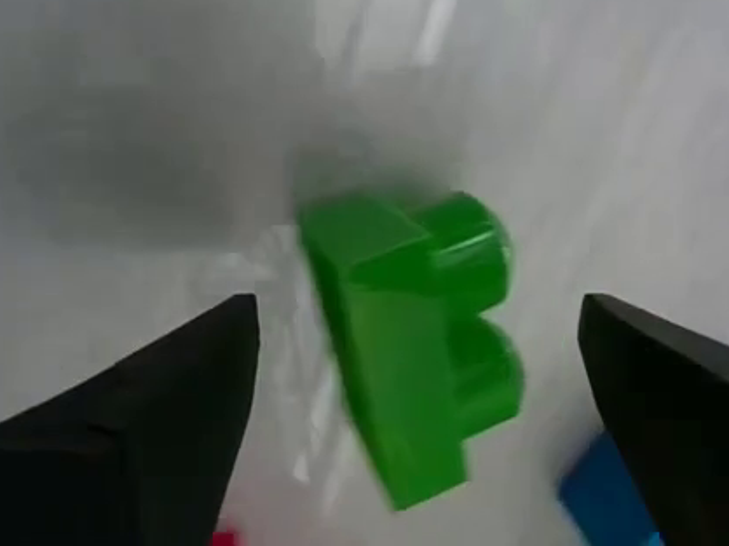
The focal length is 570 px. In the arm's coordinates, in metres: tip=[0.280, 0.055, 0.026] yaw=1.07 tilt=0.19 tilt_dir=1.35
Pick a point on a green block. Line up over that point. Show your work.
Green block: at (414, 346)
Spot straight below the gripper: (416, 321)
Offset right in the image ≈ 0.001 m
Offset up in the image ≈ -0.005 m
Image right, in the arm's axes = (cos(yaw), sin(yaw)) = (cos(1.07), sin(1.07)) = (0.480, 0.877)
Image up, in the arm's axes = (-sin(yaw), cos(yaw)) = (-0.877, 0.480)
Move = offset right × image right + offset up × image up = 0.001 × (0.480, 0.877) + (-0.005) × (-0.877, 0.480) = (0.005, -0.002) m
Goal = tip + move = (0.280, 0.055) + (0.005, -0.002) = (0.285, 0.053) m
Length of the move = √(0.005² + (-0.002)²) = 0.005 m
Lined up before moving (within 0.02 m)? 0.005 < 0.02, so yes
